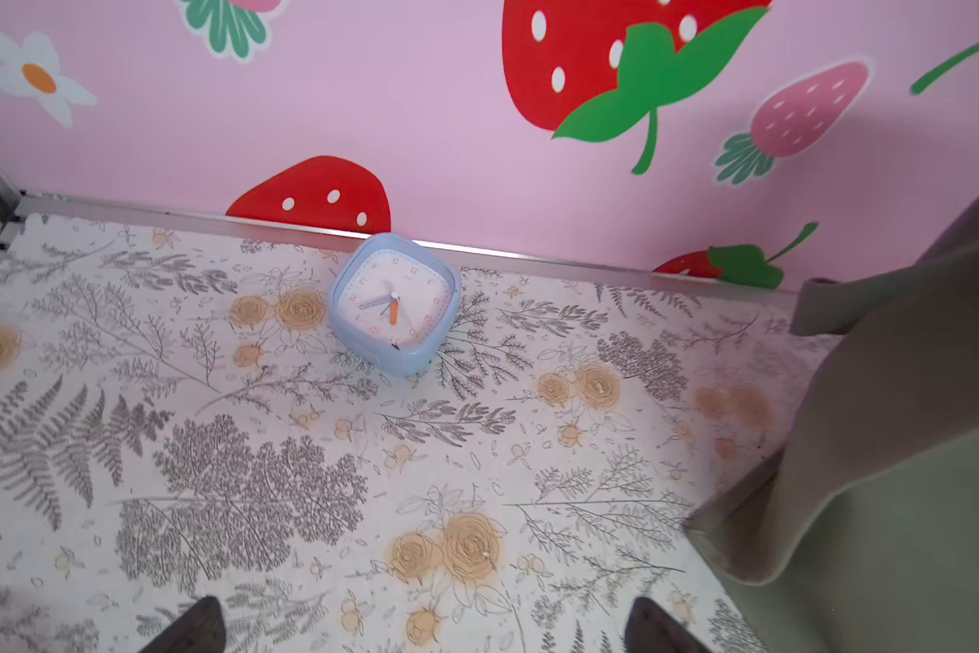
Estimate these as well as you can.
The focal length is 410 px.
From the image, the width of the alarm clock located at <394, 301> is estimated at 0.095 m.
